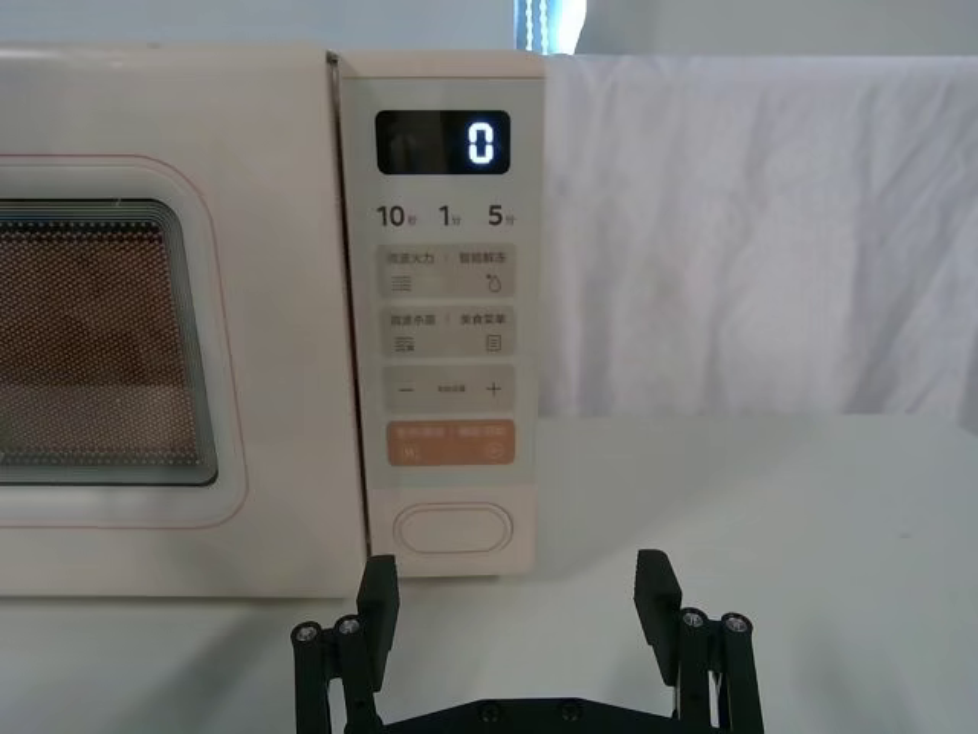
Operator: Compared to 12 millimetres, is the display at (419,141) wider?
Robot: yes
Operator: In the real world, how long is the display at (419,141)?
Robot: 51 millimetres
Operator: How long is the button at (425,528), measured along its longest visible side?
Robot: 56 millimetres
Operator: What's the length of the vector from the microwave at (269,248) to the button at (425,528)?
Robot: 147 millimetres
